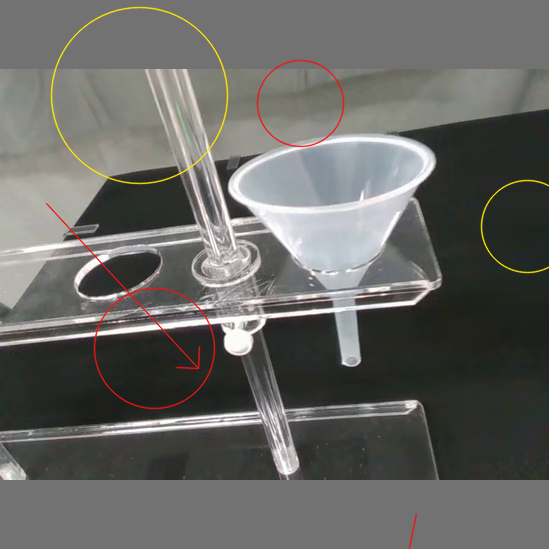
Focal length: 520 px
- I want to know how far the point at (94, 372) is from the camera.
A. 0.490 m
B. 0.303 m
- A. 0.490 m
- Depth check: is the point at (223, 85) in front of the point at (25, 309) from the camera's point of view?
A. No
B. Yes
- A. No
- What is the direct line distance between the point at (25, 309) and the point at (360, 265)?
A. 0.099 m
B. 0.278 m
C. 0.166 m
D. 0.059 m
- C. 0.166 m
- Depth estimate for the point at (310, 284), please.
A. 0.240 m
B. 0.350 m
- A. 0.240 m
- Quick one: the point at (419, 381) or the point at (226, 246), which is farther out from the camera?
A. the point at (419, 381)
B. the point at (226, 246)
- A. the point at (419, 381)
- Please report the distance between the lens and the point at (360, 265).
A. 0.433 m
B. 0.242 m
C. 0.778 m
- B. 0.242 m
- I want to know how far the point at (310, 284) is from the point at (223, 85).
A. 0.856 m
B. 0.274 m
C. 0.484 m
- A. 0.856 m
